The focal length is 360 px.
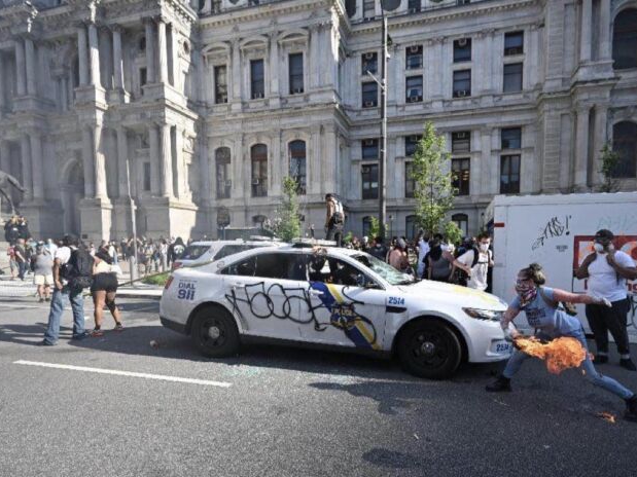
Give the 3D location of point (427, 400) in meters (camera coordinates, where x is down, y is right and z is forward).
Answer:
(1.88, 1.28, 4.12)

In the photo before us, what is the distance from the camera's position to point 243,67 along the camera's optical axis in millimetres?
30206

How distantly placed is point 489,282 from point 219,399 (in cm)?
930

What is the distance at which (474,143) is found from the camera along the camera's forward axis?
2860cm

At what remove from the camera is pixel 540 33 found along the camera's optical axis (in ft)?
85.5

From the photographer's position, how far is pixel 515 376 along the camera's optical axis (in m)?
4.76

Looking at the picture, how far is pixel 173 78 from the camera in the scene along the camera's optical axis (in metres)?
28.3

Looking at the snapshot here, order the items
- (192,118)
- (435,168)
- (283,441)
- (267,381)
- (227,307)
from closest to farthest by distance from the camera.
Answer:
1. (283,441)
2. (267,381)
3. (227,307)
4. (435,168)
5. (192,118)

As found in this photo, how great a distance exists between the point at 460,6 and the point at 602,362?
30565 millimetres

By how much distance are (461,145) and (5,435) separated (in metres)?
31.2

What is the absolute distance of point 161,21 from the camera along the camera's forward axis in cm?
2733

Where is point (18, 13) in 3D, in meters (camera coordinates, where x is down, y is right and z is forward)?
(-18.61, -24.74, 31.39)

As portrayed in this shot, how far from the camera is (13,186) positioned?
2861 centimetres

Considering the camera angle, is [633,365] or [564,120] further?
[564,120]

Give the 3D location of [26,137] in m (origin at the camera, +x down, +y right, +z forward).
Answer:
(-8.62, -24.70, 32.18)

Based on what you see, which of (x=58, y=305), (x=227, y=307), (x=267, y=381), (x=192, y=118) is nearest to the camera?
(x=267, y=381)

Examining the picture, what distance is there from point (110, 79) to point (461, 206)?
30.1 m

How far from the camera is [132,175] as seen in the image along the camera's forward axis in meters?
30.0

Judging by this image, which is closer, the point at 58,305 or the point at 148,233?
the point at 58,305

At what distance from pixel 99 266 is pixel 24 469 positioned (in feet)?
15.8

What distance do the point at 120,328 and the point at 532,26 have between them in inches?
1287

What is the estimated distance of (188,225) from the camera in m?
29.7

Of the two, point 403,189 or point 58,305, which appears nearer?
point 58,305
